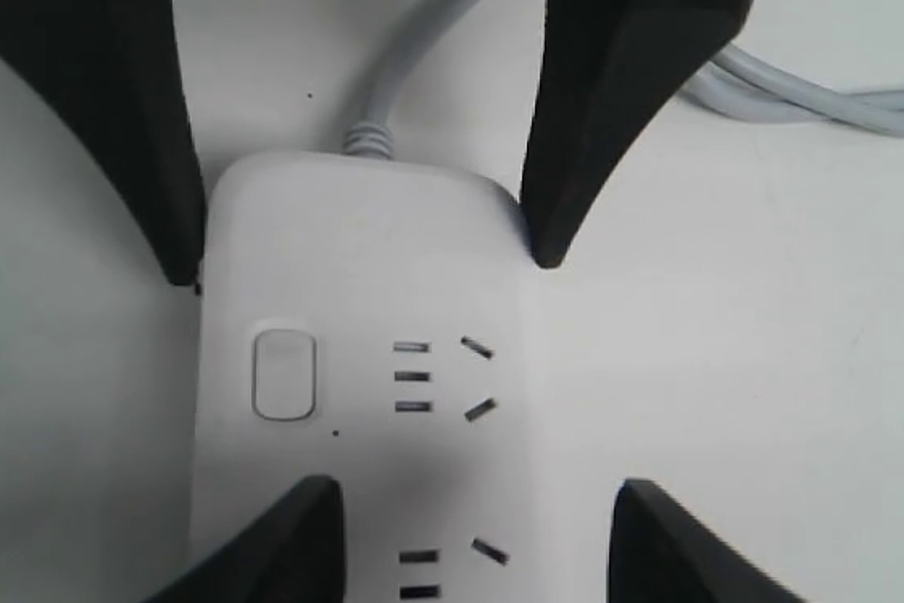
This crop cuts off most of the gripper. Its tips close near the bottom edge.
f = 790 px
- On the wrist camera, does the arm need to shift up or down to be pointed dead at the power strip at (364, 281)?
- up
- how far do the fingers have to go forward to get to the power strip at (364, 281)
- 0.061 m
- Would the jaws have to travel up or down in the wrist-cam image to be aimed directly at the switch at (286, 353)?
- up
- Side offset from my fingertips to the power strip at (364, 281)?
- left: 0.023 m
- Determine the axial distance between the fingertips and the switch at (286, 353).
- 0.047 m
- Tell me whether the switch at (286, 353) sits left of the fingers.
- yes
